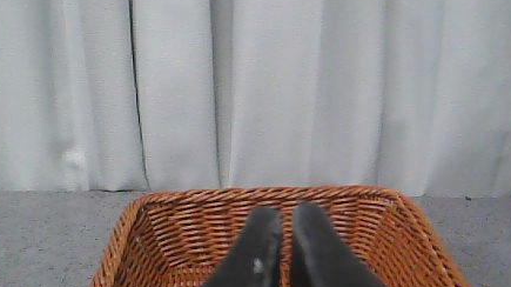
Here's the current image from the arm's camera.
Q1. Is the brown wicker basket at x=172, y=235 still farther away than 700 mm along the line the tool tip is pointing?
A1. No

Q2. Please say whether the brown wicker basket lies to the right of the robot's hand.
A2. No

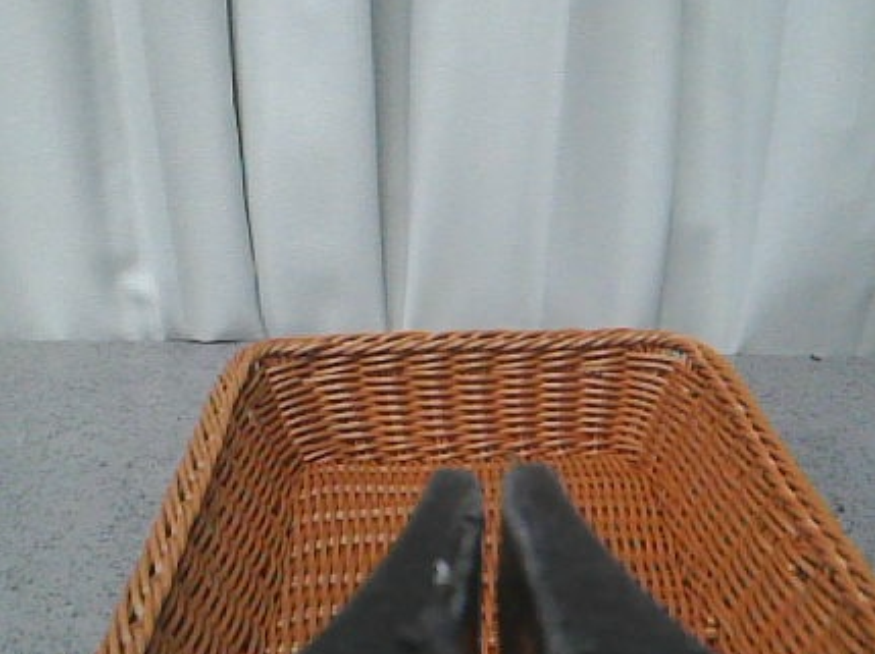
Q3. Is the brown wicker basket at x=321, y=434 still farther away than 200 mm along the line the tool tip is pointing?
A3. Yes

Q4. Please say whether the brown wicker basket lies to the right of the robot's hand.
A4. No

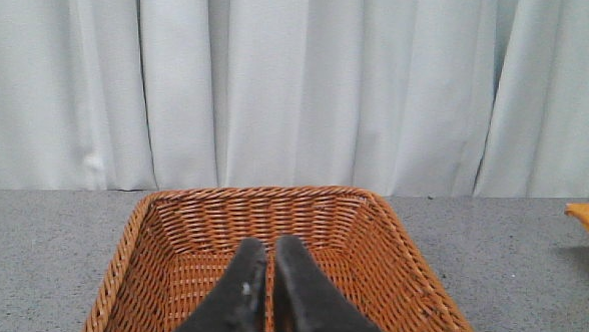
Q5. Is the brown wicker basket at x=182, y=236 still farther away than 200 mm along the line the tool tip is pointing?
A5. Yes

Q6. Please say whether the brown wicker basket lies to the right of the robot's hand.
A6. No

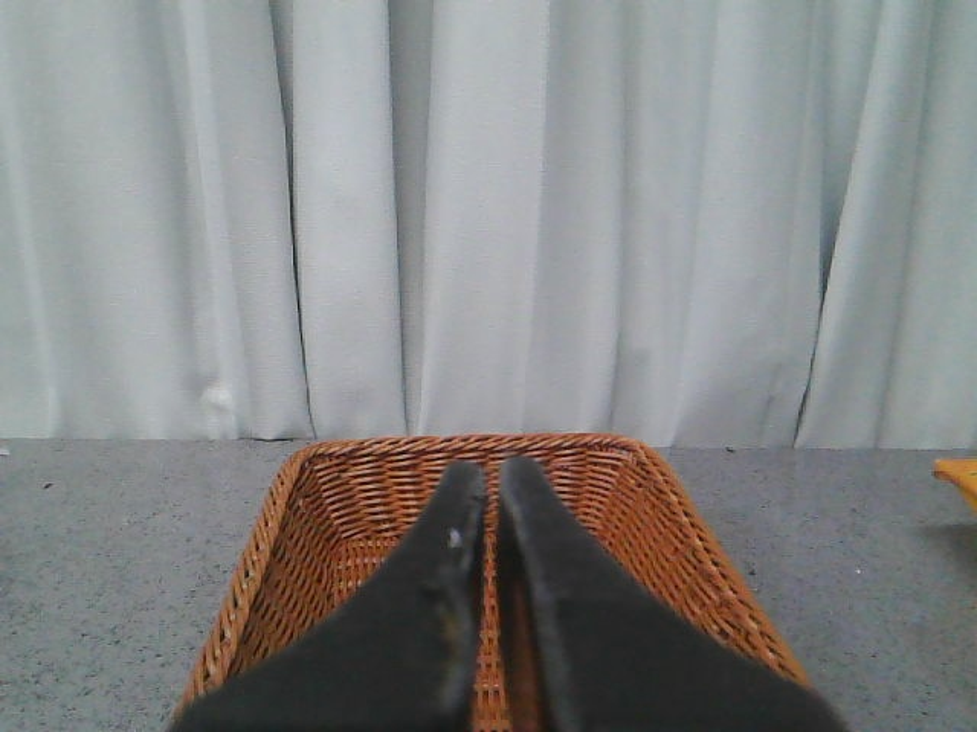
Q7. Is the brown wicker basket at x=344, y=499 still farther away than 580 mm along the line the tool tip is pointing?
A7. No

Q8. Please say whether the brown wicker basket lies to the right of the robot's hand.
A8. No

